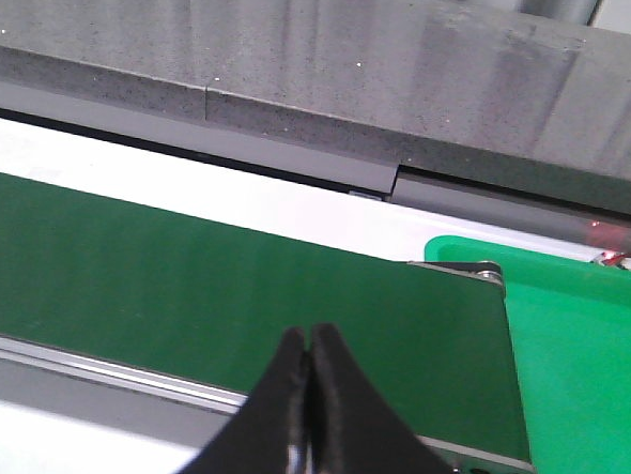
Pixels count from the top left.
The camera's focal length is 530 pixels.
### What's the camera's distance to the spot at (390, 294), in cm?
39.1 centimeters.

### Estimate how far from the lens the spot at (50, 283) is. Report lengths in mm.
350 millimeters.

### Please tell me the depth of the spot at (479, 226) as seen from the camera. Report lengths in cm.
59.8 centimeters.

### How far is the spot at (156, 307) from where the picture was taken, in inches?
13.7 inches.

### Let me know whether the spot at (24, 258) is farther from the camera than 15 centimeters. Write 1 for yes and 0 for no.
1

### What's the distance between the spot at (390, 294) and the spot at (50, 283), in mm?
235 millimeters.

